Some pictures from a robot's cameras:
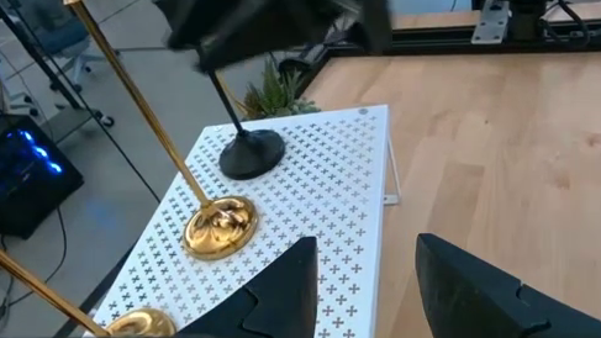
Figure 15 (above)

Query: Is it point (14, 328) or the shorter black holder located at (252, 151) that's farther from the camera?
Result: point (14, 328)
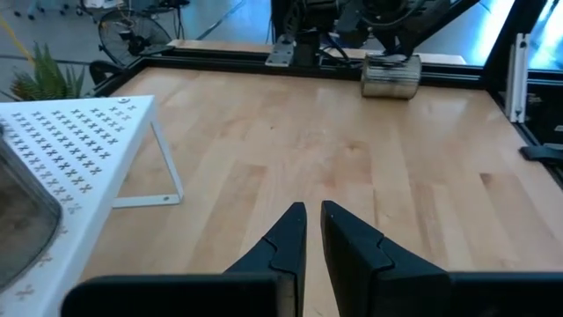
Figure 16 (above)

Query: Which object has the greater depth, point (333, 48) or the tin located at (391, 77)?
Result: point (333, 48)
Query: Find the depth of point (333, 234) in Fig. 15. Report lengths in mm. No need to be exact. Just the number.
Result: 306
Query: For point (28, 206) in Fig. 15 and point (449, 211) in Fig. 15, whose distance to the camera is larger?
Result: point (28, 206) in Fig. 15
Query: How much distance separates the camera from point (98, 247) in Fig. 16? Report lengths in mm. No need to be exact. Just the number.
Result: 300
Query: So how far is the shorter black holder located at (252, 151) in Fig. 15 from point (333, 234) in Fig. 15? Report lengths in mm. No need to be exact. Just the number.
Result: 136
